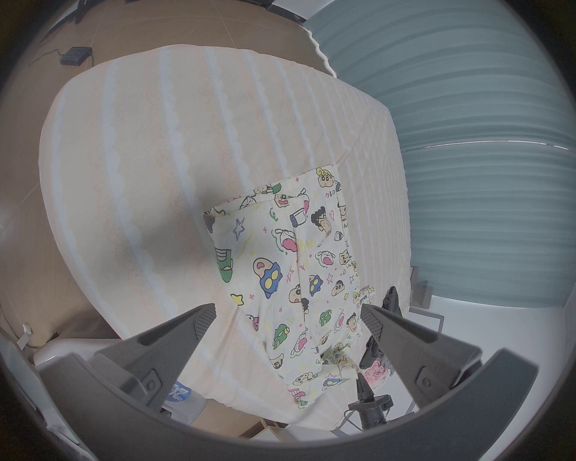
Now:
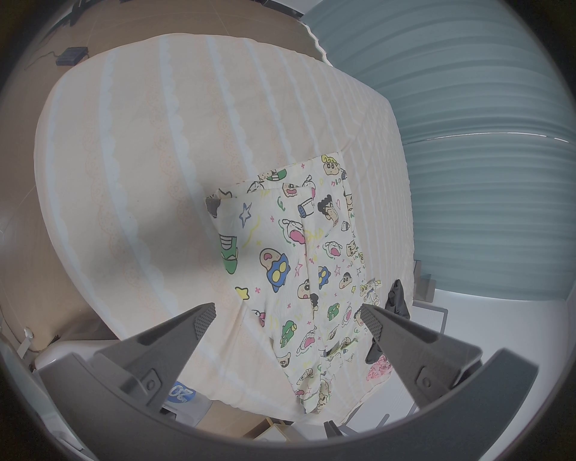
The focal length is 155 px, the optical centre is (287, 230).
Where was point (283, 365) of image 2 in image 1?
[277, 366]
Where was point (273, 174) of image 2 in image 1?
[268, 188]
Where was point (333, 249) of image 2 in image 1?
[326, 259]
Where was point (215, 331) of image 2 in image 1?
[211, 333]
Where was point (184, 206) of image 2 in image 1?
[184, 220]
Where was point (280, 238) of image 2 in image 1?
[272, 247]
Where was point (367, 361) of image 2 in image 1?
[361, 366]
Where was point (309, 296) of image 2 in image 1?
[300, 300]
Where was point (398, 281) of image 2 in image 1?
[393, 288]
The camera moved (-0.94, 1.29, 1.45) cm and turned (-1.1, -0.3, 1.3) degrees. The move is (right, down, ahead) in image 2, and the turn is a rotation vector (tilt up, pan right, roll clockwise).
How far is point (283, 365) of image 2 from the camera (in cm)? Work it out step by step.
Match in image 1: (277, 366)
Lens distortion: too large to triangulate
Depth ≈ 22.6 cm
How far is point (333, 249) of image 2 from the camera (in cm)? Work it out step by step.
Match in image 1: (326, 259)
Lens distortion: small
Without the rotation = (326, 259) rotated by (1.1, 0.3, -1.3) degrees = (327, 255)
Parallax in x = 327 - 333 = -6 px, too small to triangulate
Depth ≈ 31.2 cm
